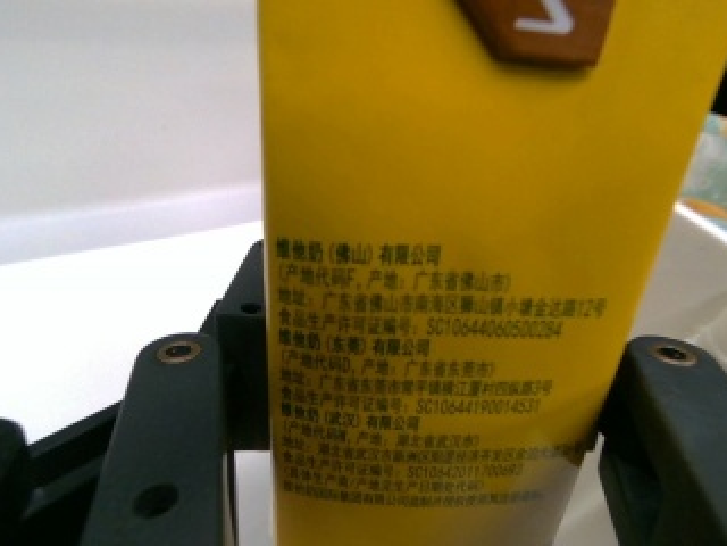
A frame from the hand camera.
What's the z-distance of the spot at pixel (594, 344) from the camera? Use a full sentence. From the lens, the spot at pixel (594, 344) is about 0.064 m away.
Along the viewing direction, how far away is the spot at pixel (521, 412)? Use a full sentence. The camera sees the spot at pixel (521, 412) at a depth of 0.067 m.
depth of the spot at pixel (185, 305)
Use a full sentence. Along the camera's viewing axis, the spot at pixel (185, 305) is 0.165 m out.
what depth is the spot at pixel (62, 444) at
Use a full sentence. From where the picture was taken, the spot at pixel (62, 444) is about 0.066 m away.
Which is further into the scene, the spot at pixel (257, 399) or the spot at pixel (176, 73)? Use a full sentence. Of the spot at pixel (257, 399) and the spot at pixel (176, 73), the more distant from the viewpoint is the spot at pixel (176, 73).
what's the real distance the spot at pixel (521, 412) to the spot at pixel (176, 73)
Use a full sentence. The Euclidean distance from the spot at pixel (521, 412) to the spot at pixel (176, 73) measures 0.171 m.
Check whether the distance from the camera to the spot at pixel (10, 214) exceeds 0.3 m. True or false? False.
